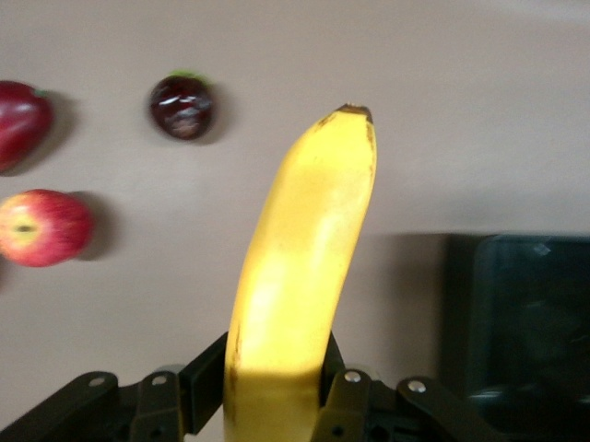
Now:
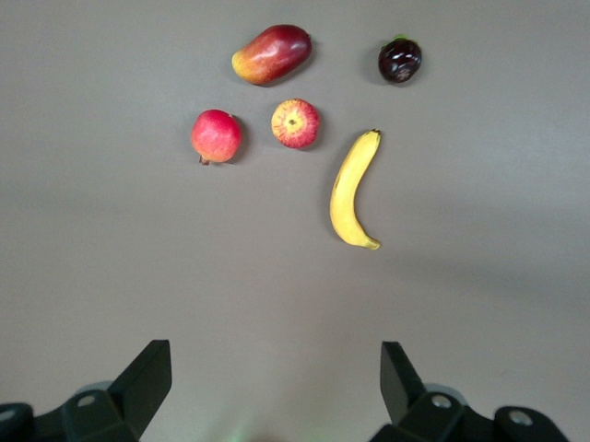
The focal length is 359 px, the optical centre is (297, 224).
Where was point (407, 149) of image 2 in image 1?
[237, 232]
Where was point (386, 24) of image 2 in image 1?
[166, 60]
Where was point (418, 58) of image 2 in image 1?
[205, 100]
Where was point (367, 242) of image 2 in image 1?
hidden
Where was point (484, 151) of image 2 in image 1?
hidden
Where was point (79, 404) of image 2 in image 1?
on the gripper
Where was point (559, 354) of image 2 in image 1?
out of view
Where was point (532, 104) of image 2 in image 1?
[399, 139]
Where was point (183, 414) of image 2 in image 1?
out of view
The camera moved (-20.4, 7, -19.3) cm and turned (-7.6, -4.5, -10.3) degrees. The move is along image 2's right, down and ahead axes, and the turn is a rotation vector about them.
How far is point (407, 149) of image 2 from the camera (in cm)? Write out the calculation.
In image 1: (237, 232)
Lens distortion: small
With the camera's turn undone = (237, 232) rotated by (7.6, 4.5, 10.3) degrees = (269, 176)
Parallax in x = 269 − 407 = -138 px
Pixels from centre = 269 − 297 = -28 px
Depth = (focal length × move right − pixels from centre × move ahead) / parallax = (359 × (-20.4) − (-28) × (-19.3)) / (-138) = (-7323.6 − 540.4) / (-138) = -7864 / (-138) = 57.0 cm
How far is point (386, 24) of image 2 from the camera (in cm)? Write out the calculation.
In image 1: (166, 60)
Lens distortion: small
With the camera's turn undone = (166, 60) rotated by (7.6, 4.5, 10.3) degrees = (225, -17)
Parallax in x = 225 − 386 = -161 px
Pixels from centre = 225 − 297 = -72 px
Depth = (focal length × move right − pixels from centre × move ahead) / parallax = (359 × (-20.4) − (-72) × (-19.3)) / (-161) = (-7323.6 − 1389.6) / (-161) = -8713.2 / (-161) = 54.1 cm
